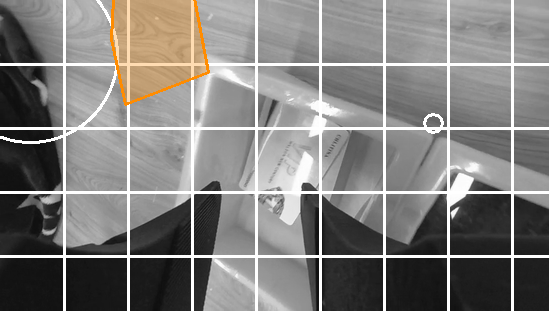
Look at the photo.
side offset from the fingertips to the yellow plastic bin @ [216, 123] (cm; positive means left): 3
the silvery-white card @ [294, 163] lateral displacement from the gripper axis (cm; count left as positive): -2
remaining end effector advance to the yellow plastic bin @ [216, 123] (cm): 4
